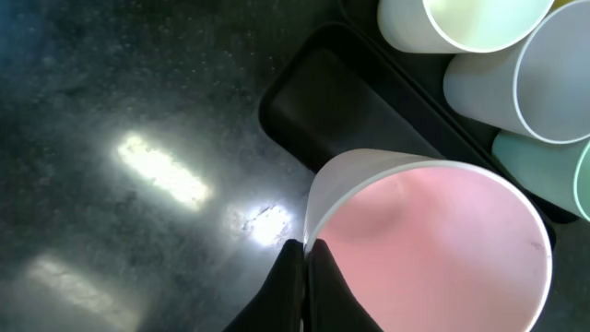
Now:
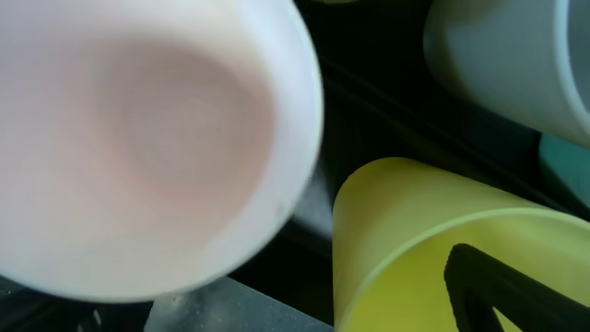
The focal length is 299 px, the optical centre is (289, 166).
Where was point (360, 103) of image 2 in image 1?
[397, 113]
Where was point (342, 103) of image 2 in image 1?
[387, 111]
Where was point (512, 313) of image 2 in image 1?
on the gripper
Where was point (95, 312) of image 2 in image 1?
on the gripper
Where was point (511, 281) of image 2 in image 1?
on the gripper
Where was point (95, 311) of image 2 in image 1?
on the gripper
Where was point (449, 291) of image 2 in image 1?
on the gripper
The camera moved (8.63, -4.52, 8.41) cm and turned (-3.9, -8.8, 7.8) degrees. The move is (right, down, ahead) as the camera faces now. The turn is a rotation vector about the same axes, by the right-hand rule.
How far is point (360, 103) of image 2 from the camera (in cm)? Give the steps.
Match in image 1: (397, 113)
Lens distortion: small
Without the rotation = (397, 113) rotated by (3.9, 8.8, -7.8) degrees = (444, 68)
Parallax in x = 444 − 360 = 84 px
Pixels from centre = 444 − 289 = 155 px
Depth = (focal length × move right − pixels from centre × move ahead) ÷ parallax = (299 × 8.63 − 155 × 8.41) ÷ 84 = (2580.37 − 1303.55) ÷ 84 = 1276.82 ÷ 84 = 15.2 cm
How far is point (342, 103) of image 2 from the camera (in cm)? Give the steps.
Match in image 1: (387, 111)
Lens distortion: small
Without the rotation = (387, 111) rotated by (3.9, 8.8, -7.8) degrees = (432, 68)
Parallax in x = 432 − 342 = 90 px
Pixels from centre = 432 − 289 = 143 px
Depth = (focal length × move right − pixels from centre × move ahead) ÷ parallax = (299 × 8.63 − 143 × 8.41) ÷ 90 = (2580.37 − 1202.63) ÷ 90 = 1377.74 ÷ 90 = 15.3 cm
